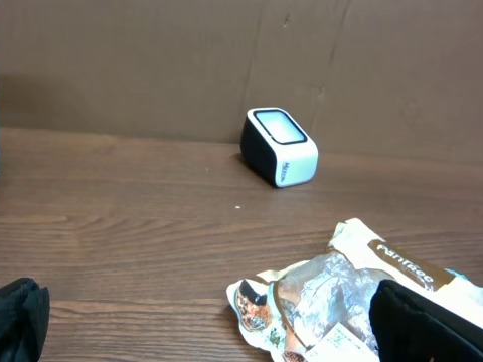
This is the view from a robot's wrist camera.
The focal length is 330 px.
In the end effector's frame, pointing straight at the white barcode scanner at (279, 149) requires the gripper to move down.
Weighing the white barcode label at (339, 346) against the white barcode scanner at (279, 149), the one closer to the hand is the white barcode label.
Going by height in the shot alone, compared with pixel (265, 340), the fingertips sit higher.
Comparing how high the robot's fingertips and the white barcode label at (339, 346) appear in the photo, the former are higher.
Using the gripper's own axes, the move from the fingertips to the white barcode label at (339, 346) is 10.9 cm right, 15.0 cm down and 9.7 cm forward.
